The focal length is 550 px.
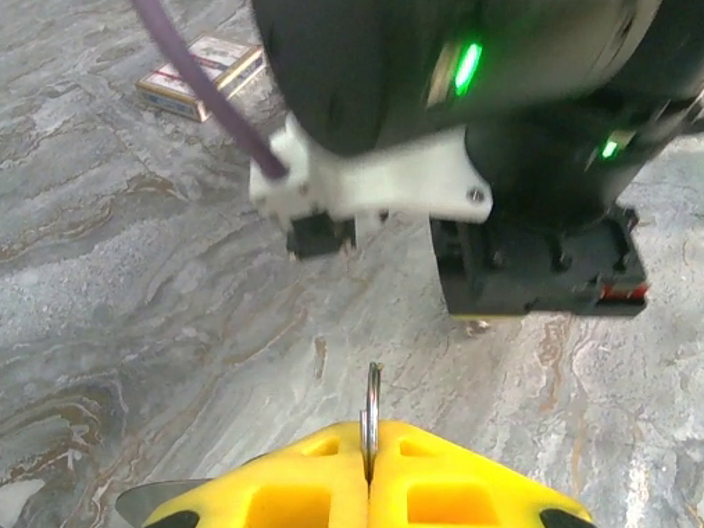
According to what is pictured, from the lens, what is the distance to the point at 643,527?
0.23m

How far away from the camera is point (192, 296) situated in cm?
30.6

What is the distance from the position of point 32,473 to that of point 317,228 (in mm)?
180

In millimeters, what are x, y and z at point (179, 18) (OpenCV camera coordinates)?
(-160, -228, 500)

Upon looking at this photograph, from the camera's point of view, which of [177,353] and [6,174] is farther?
[6,174]

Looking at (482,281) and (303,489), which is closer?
(303,489)

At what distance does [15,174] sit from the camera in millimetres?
368

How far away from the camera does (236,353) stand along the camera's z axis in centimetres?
28.3

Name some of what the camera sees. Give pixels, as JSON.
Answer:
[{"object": "keyring", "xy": [372, 400]}]

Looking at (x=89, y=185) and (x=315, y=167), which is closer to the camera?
(x=315, y=167)

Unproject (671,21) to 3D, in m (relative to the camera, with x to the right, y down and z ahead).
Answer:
(0.071, -0.054, 0.118)

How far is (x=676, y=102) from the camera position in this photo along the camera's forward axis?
5.61 inches

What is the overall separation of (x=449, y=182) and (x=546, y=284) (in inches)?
1.77

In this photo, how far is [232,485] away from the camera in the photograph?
7.1 cm

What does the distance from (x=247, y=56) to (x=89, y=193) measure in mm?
164

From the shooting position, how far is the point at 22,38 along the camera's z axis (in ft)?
1.57

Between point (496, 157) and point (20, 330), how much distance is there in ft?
0.86

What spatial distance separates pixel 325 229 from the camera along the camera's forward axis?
0.603 ft
